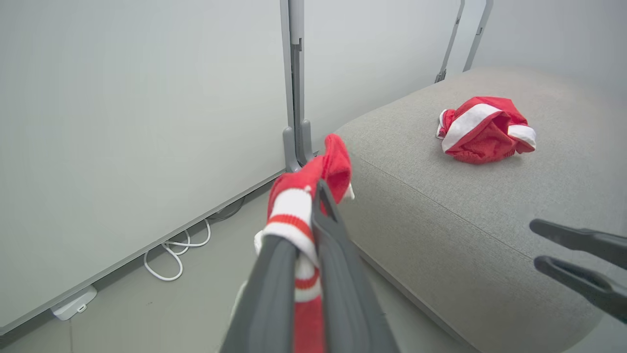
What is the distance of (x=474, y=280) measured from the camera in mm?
365

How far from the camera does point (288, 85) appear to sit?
2.383 feet

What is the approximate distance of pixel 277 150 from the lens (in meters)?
0.824

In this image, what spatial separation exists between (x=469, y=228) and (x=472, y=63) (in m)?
1.263

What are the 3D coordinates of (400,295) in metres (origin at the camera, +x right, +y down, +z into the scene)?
(0.221, 0.320, 0.597)

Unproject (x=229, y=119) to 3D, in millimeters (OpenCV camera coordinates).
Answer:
(-224, -132, 641)

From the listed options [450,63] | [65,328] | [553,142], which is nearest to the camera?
[553,142]

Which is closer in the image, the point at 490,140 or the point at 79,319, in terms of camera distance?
the point at 490,140

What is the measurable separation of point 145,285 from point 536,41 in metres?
1.727

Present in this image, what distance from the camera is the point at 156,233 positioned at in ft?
2.109

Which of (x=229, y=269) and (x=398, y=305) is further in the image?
(x=229, y=269)

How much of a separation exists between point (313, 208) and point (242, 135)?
65.1 cm

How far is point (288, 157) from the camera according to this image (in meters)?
0.874

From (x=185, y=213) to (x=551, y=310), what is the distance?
784mm

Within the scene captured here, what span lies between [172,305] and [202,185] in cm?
31.3

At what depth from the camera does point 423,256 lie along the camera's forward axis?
0.427 m

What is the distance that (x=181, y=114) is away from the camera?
1.809 ft

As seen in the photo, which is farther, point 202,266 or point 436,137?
point 202,266

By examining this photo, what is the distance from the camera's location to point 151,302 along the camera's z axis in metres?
0.595

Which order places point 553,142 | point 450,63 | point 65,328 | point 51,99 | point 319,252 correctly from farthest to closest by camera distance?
point 450,63
point 65,328
point 553,142
point 51,99
point 319,252

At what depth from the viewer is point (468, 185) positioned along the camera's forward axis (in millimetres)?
402

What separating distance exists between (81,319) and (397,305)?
0.787 m

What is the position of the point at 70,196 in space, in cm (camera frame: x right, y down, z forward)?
(-49.4, 5.8, 46.6)
